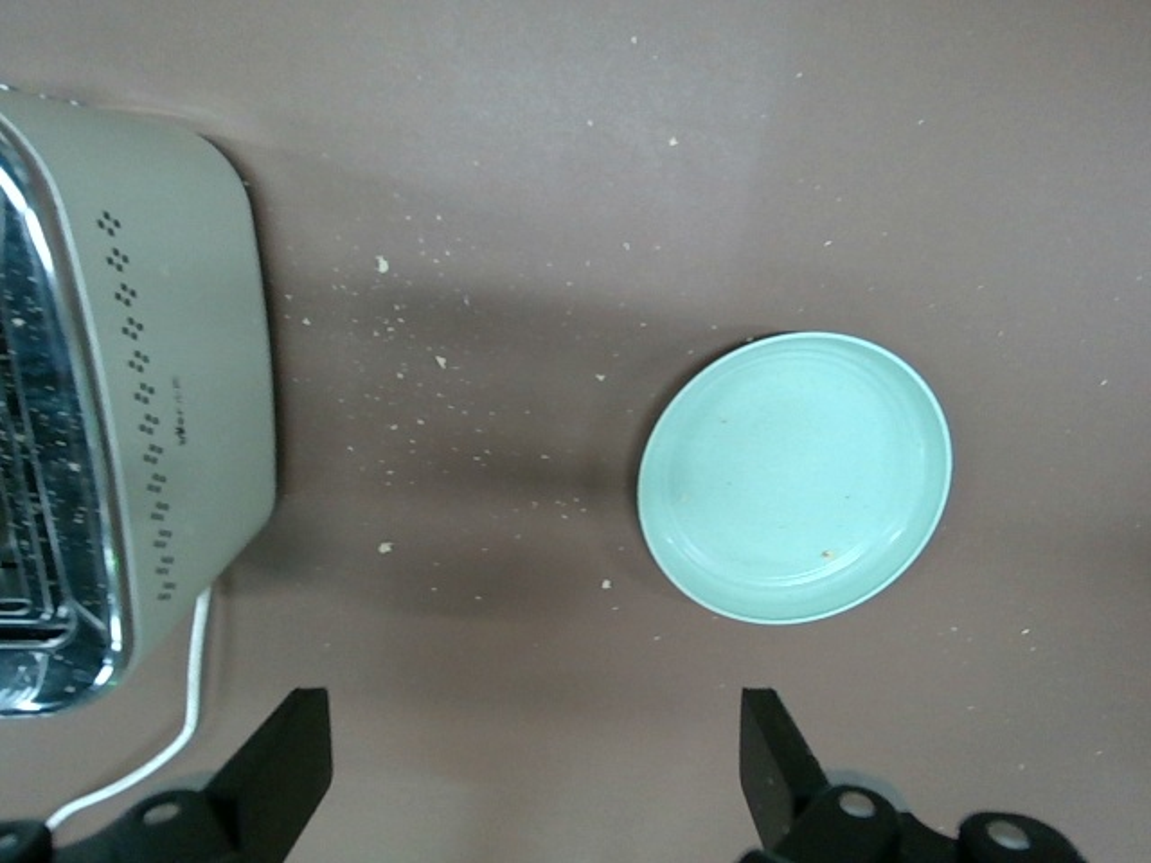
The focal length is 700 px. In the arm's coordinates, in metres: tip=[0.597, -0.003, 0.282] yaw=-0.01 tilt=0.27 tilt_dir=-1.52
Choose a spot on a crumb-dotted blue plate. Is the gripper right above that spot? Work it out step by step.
Crumb-dotted blue plate: at (797, 466)
Where the gripper would land: (556, 378)
Error right in the picture ≈ 0.157 m
Error up in the picture ≈ -0.063 m
Picture right, in the arm's axes = (cos(yaw), sin(yaw)) = (cos(-0.01), sin(-0.01)) = (1.000, -0.010)
Picture up, in the arm's axes = (-sin(yaw), cos(yaw)) = (0.010, 1.000)
Move = error right * picture right + error up * picture up = 0.157 * (1.000, -0.010) + (-0.063) * (0.010, 1.000) = (0.156, -0.065) m
Goal = tip + move = (0.597, -0.003) + (0.156, -0.065) = (0.753, -0.068) m
Distance to move = sqrt(0.156^2 + (-0.065)^2) = 0.169 m
Lined up (within 0.02 m)? 0.169 >= 0.02, so no
